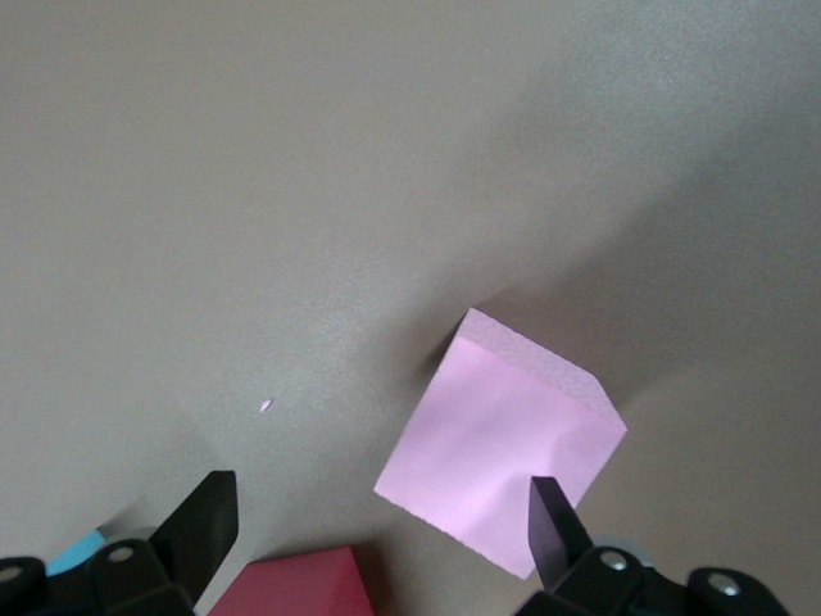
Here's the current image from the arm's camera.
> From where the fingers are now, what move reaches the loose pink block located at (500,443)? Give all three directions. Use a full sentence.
Your fingertips get to the loose pink block located at (500,443) if you move the hand 0.038 m right, 0.022 m up and 0.005 m back.
